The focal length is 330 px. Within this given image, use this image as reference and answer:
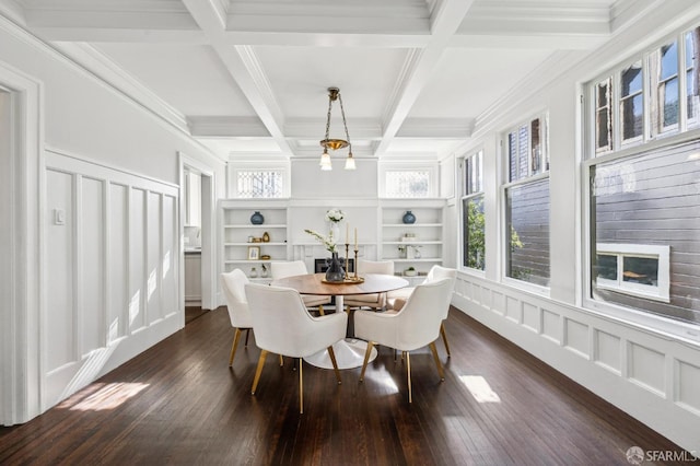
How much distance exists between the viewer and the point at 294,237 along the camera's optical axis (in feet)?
19.0

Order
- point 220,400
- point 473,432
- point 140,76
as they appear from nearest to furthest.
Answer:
point 473,432 → point 220,400 → point 140,76

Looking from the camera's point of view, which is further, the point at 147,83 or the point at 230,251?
the point at 230,251

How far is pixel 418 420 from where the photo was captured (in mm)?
2197

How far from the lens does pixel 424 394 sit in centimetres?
255

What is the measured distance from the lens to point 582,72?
8.71 feet

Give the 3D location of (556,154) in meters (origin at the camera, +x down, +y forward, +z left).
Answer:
(-0.71, 2.98, -1.87)

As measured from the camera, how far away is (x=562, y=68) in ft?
9.25

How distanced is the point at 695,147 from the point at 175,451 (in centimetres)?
350

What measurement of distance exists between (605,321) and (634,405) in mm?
549

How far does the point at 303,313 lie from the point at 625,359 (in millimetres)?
2234

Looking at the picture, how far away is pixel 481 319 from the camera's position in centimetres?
444

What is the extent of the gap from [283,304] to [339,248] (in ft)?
12.2

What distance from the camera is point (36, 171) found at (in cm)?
227

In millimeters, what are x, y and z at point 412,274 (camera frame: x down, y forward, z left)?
(728, 5848, -1116)

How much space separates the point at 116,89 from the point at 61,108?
692 mm

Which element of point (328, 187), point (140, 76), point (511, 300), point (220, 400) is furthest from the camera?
point (328, 187)

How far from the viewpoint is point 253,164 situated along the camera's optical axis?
6102 millimetres

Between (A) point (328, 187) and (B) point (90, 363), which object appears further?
(A) point (328, 187)

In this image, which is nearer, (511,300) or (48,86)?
(48,86)

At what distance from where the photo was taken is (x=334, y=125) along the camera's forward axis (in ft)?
14.8

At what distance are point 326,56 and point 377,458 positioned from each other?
2.95m

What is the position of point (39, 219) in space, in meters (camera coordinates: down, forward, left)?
(-0.09, 2.28, 2.15)
